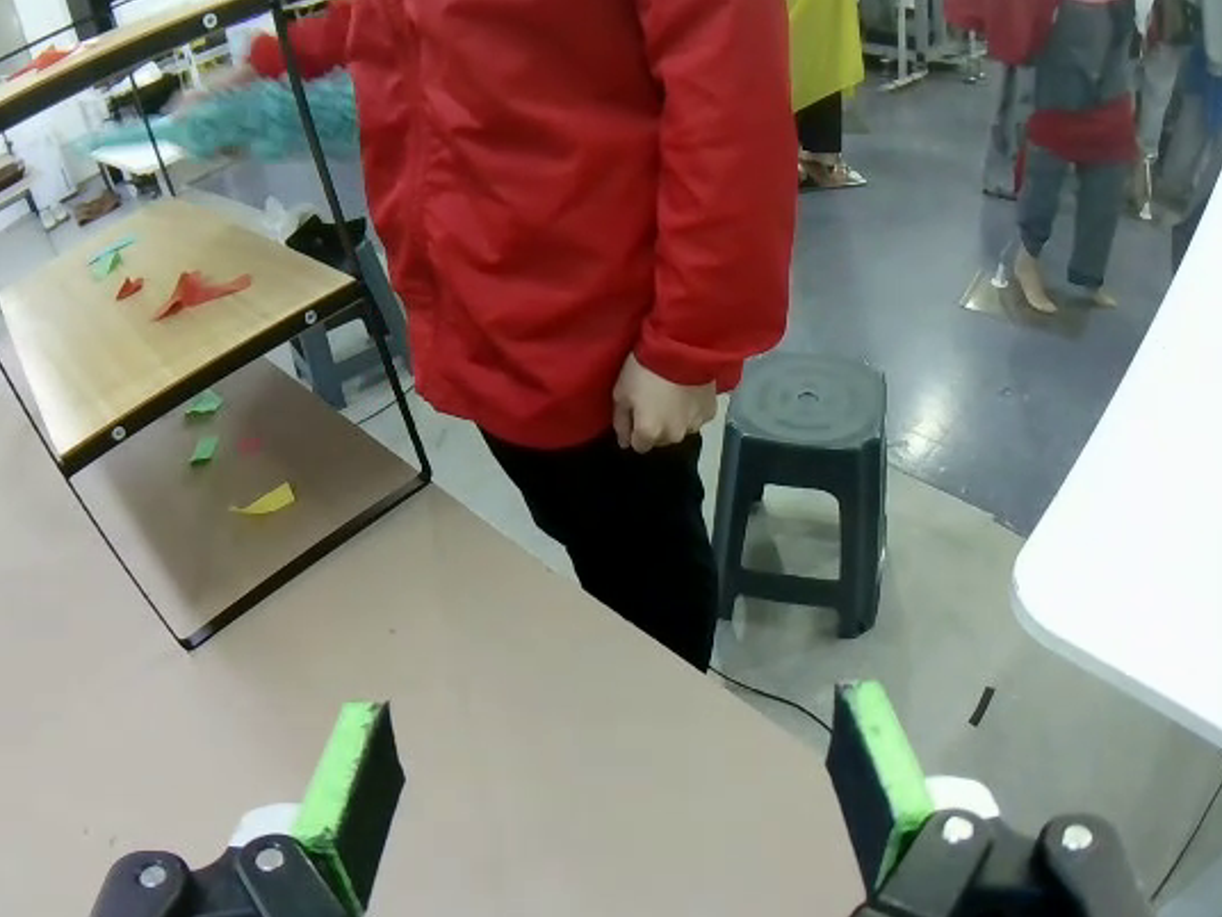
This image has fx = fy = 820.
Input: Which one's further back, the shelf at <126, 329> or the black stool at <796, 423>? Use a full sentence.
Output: Between the shelf at <126, 329> and the black stool at <796, 423>, the one lying at greater depth is the black stool.
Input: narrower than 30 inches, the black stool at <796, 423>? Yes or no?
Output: yes
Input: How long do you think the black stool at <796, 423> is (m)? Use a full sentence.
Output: The longest side of the black stool at <796, 423> is approximately 0.441 metres.
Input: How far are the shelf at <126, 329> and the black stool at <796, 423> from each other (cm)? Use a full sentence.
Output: The 3D distance between the shelf at <126, 329> and the black stool at <796, 423> comes to 102.7 centimetres.
